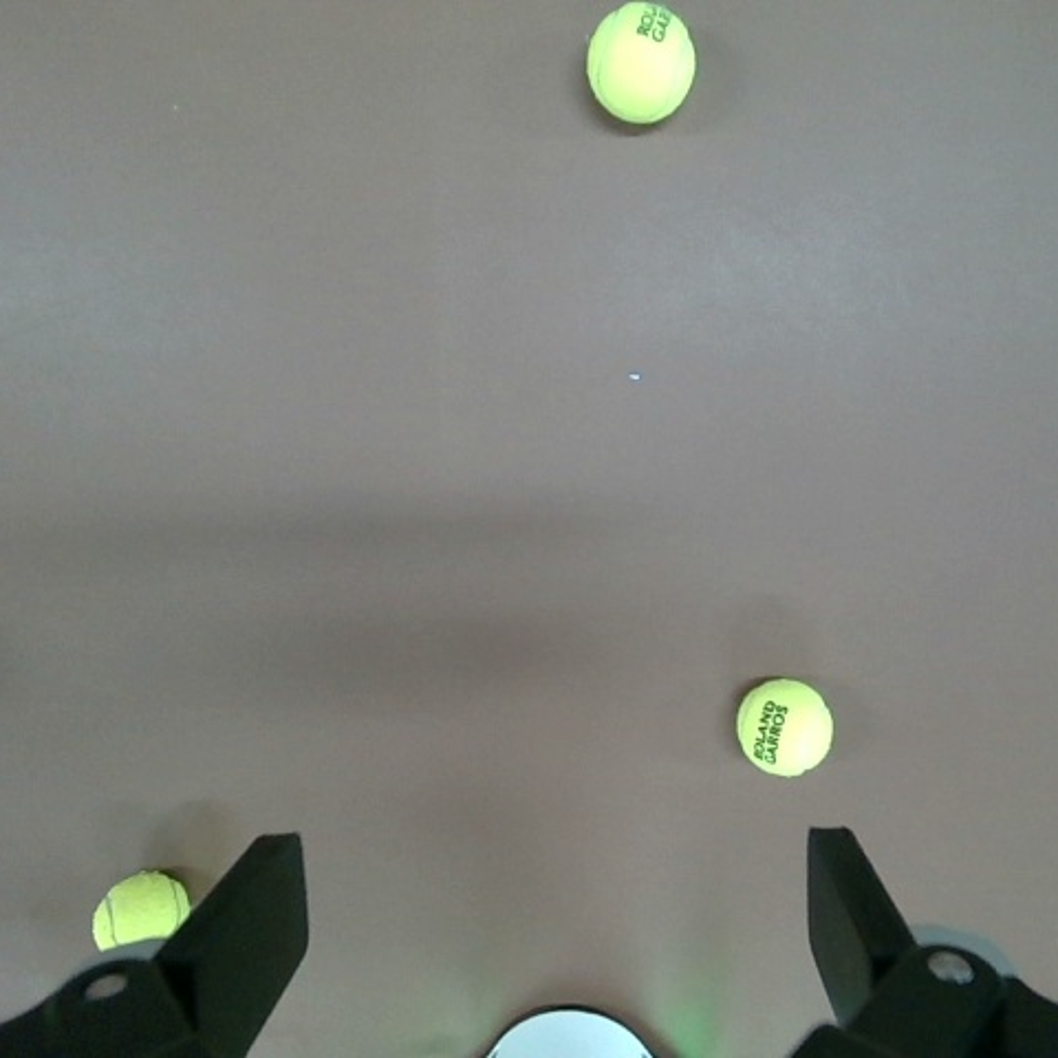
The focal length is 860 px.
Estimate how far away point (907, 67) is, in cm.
56.8
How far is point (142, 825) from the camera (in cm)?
68.7
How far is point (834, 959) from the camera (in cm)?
12.9
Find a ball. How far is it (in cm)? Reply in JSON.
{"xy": [640, 45], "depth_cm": 51.5}
